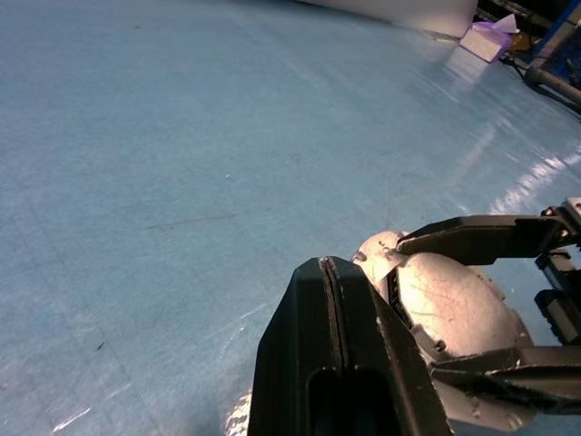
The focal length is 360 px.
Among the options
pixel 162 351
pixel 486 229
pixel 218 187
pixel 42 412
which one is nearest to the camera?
pixel 42 412

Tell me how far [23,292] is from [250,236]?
10.6 cm

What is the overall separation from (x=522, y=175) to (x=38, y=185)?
0.50m

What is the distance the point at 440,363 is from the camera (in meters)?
0.13

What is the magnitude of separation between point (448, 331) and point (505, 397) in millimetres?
28

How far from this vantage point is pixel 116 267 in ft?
0.53

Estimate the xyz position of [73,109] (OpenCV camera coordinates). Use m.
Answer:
(-0.137, -0.071, 0.224)

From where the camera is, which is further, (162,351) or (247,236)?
(247,236)

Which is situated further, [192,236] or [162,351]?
[192,236]

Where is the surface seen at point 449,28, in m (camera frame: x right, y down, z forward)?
(0.386, -0.465, 0.856)

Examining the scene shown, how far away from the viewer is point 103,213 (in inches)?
7.02

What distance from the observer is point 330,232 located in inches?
9.22

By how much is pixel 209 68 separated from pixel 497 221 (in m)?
0.27

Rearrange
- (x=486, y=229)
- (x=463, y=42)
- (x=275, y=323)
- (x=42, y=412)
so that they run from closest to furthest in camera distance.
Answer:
(x=275, y=323)
(x=42, y=412)
(x=486, y=229)
(x=463, y=42)

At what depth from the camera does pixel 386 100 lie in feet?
1.45

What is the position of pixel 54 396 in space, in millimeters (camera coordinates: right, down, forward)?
(-80, 60, 121)

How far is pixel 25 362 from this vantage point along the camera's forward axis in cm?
12.4

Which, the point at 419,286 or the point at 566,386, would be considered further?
the point at 419,286

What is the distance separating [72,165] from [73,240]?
0.05 metres

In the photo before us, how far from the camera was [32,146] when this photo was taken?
0.19 metres

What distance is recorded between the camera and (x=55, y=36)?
0.28 m

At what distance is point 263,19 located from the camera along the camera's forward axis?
478 millimetres

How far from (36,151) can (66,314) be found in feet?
0.34
